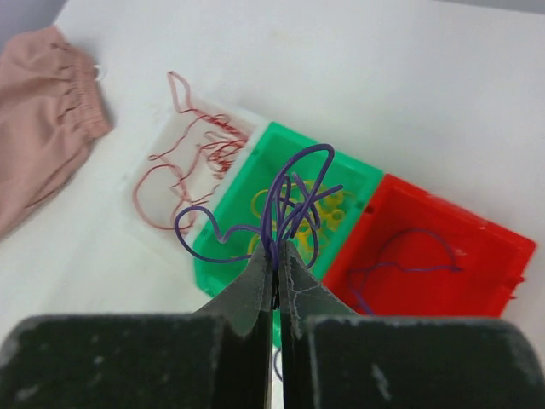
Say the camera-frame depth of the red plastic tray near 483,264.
29.8 cm
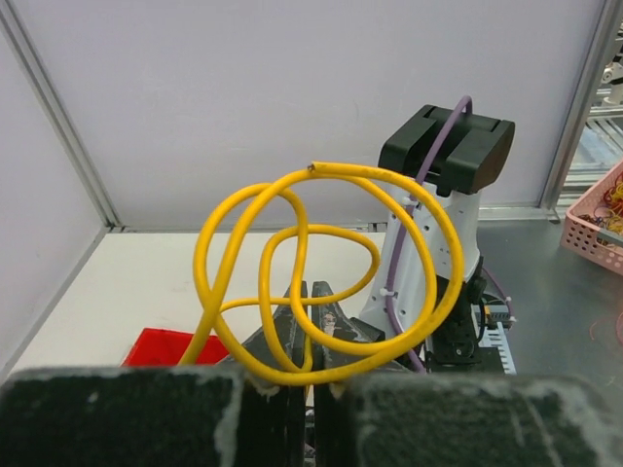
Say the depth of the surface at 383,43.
73.4 cm
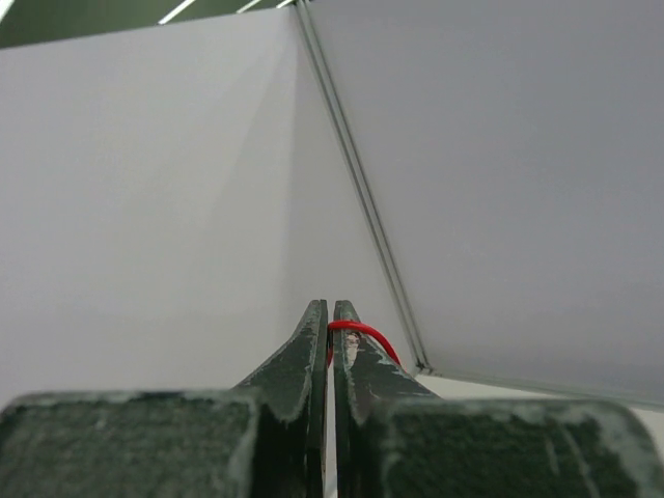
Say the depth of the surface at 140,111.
70.1 cm
